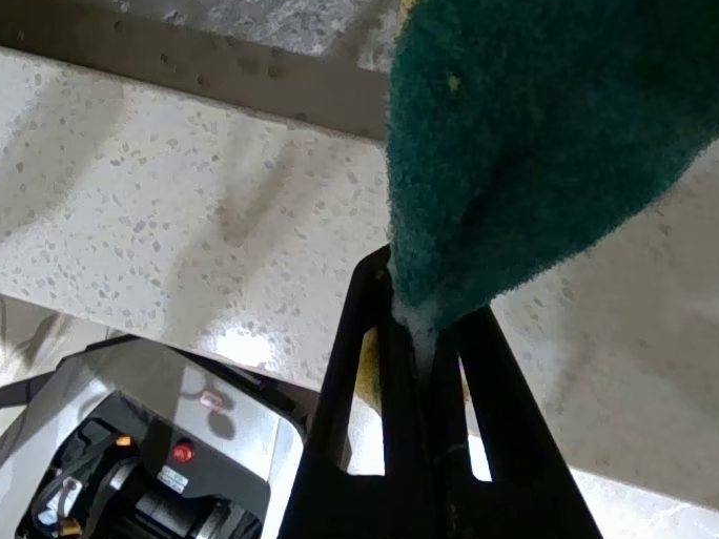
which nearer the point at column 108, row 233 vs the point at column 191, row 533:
The point at column 108, row 233
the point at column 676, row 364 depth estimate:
253 millimetres
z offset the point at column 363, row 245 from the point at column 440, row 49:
174 millimetres
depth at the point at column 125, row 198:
276 millimetres
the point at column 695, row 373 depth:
253 millimetres
